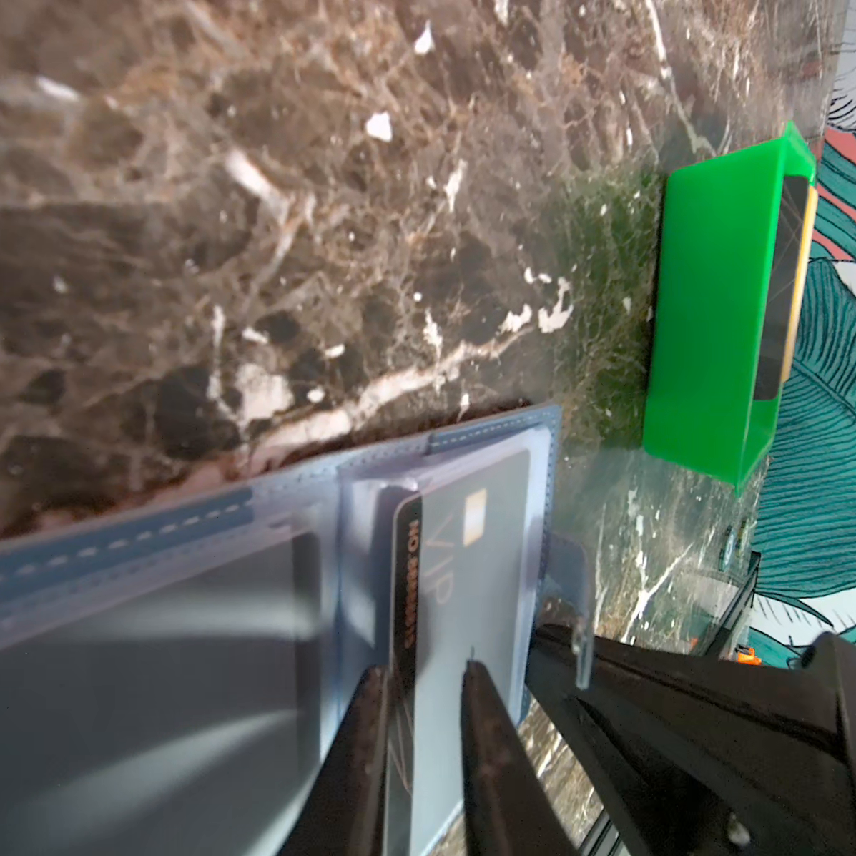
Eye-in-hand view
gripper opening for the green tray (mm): 62
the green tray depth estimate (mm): 174
